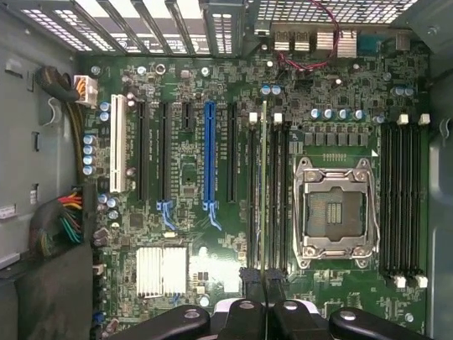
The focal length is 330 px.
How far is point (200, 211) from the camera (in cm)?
30.3
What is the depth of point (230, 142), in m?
0.304
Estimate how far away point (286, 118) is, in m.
0.304
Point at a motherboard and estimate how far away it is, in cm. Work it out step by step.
Position in the image: (227, 165)
Opposite edges: (100, 192), (426, 187)
Size in the image = sqrt((426 - 100)^2 + (192 - 187)^2) = 326 px
Physical size: about 30.3 cm
Depth = focal length * physical size / size in the image = 330 * 30.3 / 326 = 30.7 cm
